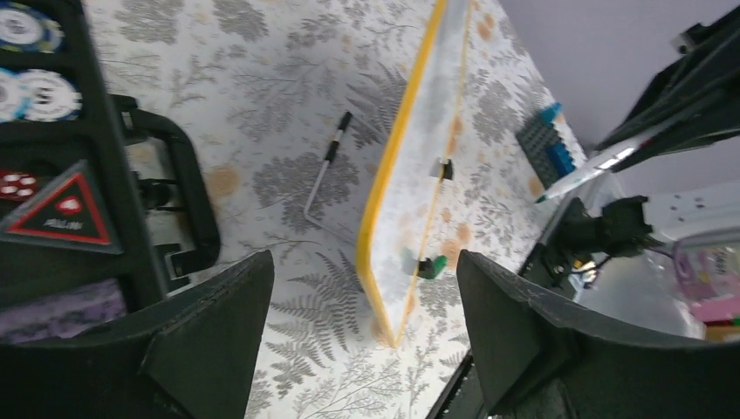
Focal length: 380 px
Query: Measure the gap from the fingertips to the thin black-tipped rod near (327, 161). Measure in millimeters.
Result: 300 mm
